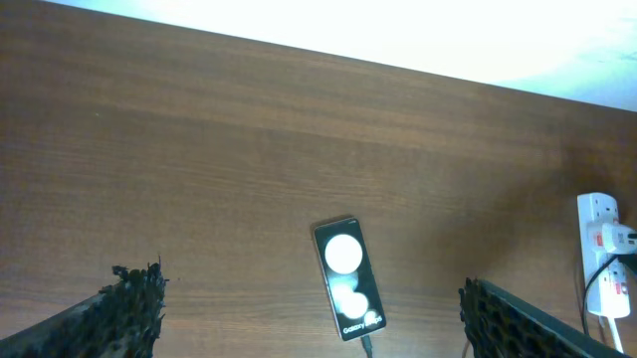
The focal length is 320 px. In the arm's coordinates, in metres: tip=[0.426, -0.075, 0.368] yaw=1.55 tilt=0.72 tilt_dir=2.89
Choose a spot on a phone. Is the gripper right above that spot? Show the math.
Phone: pixel (348, 274)
Going straight down, the gripper lands at: (264, 266)
Offset right in the picture: about 0.121 m
Offset up in the picture: about -0.011 m
Picture right, in the arm's axes = (cos(yaw), sin(yaw)) = (cos(1.55), sin(1.55)) = (0.021, 1.000)
Picture up, in the arm's axes = (-sin(yaw), cos(yaw)) = (-1.000, 0.021)
Move = offset right * picture right + offset up * picture up = 0.121 * (0.021, 1.000) + (-0.011) * (-1.000, 0.021) = (0.014, 0.121) m
Goal = tip + move = (0.426, -0.075) + (0.014, 0.121) = (0.440, 0.046) m
Length of the move = sqrt(0.014^2 + 0.121^2) = 0.122 m
Lined up (within 0.02 m)? 0.122 >= 0.02, so no
